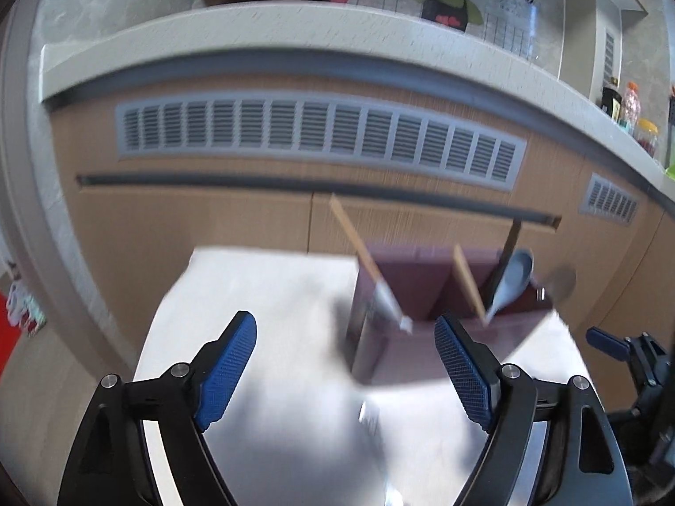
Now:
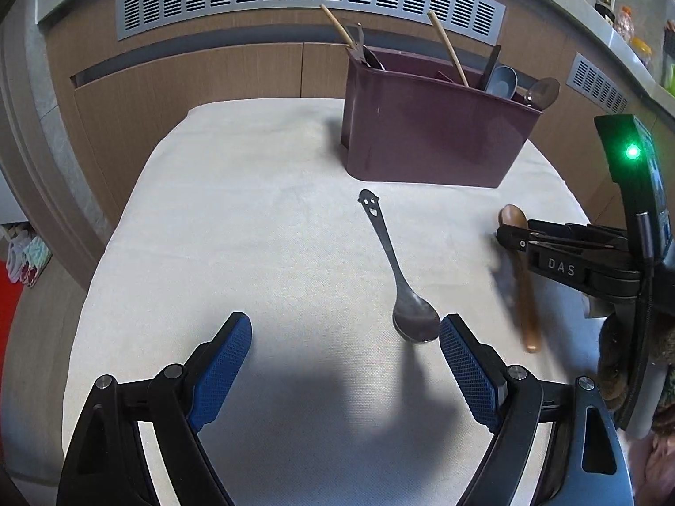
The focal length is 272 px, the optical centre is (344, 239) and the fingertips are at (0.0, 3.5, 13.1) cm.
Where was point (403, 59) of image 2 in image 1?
[416, 270]
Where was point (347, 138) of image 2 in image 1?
[355, 341]
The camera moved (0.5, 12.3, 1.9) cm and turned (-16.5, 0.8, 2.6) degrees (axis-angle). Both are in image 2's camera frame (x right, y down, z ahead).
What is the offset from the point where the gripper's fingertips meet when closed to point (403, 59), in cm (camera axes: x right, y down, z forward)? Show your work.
Same point in image 1: (416, 270)
Lens distortion: too large to triangulate
Depth ≈ 21.4 cm
Right of the camera ≈ 5.7 cm
Down from the camera ≈ -17.2 cm
Offset = (right, down, depth) - fingertips = (5.7, -17.2, 21.4) - (0.0, 3.5, 13.1) = (5.7, -20.7, 8.3) cm
Would closing now pinch that exact spot? no
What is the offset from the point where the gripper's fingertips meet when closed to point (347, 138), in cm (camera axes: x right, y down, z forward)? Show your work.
Same point in image 1: (355, 341)
Lens distortion: too large to triangulate
Depth ≈ 24.9 cm
Right of the camera ≈ 0.4 cm
Down from the camera ≈ -9.8 cm
Offset = (right, down, depth) - fingertips = (0.4, -9.8, 24.9) - (0.0, 3.5, 13.1) = (0.4, -13.3, 11.8) cm
Would closing now pinch that exact spot? no
